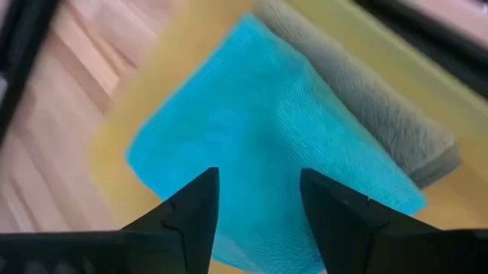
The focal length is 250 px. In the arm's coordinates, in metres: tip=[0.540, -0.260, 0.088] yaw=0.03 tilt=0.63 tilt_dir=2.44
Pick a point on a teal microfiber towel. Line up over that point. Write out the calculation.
Teal microfiber towel: at (255, 120)
Where the gripper would land: (292, 170)
Offset right in the image: about -0.023 m
Offset up in the image: about 0.030 m
Image right, in the arm's axes = (cos(yaw), sin(yaw)) = (cos(0.03), sin(0.03)) = (1.000, 0.030)
Image up, in the arm's axes = (-sin(yaw), cos(yaw)) = (-0.030, 1.000)
Move = offset right * image right + offset up * image up = -0.023 * (1.000, 0.030) + 0.030 * (-0.030, 1.000) = (-0.024, 0.029) m
Goal = tip + move = (0.540, -0.260) + (-0.024, 0.029) = (0.516, -0.231) m
Length of the move = sqrt((-0.024)^2 + 0.029^2) = 0.038 m
Lined up to begin with (within 0.02 m)? 0.038 >= 0.02, so no
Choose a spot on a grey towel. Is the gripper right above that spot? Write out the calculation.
Grey towel: at (419, 144)
Where the gripper would land: (292, 170)
Offset right in the image: about 0.061 m
Offset up in the image: about 0.014 m
Image right, in the arm's axes = (cos(yaw), sin(yaw)) = (cos(0.03), sin(0.03)) = (1.000, 0.030)
Image up, in the arm's axes = (-sin(yaw), cos(yaw)) = (-0.030, 1.000)
Move = offset right * image right + offset up * image up = 0.061 * (1.000, 0.030) + 0.014 * (-0.030, 1.000) = (0.061, 0.016) m
Goal = tip + move = (0.540, -0.260) + (0.061, 0.016) = (0.601, -0.244) m
Length of the move = sqrt(0.061^2 + 0.016^2) = 0.063 m
Lined up (within 0.02 m)? 0.063 >= 0.02, so no
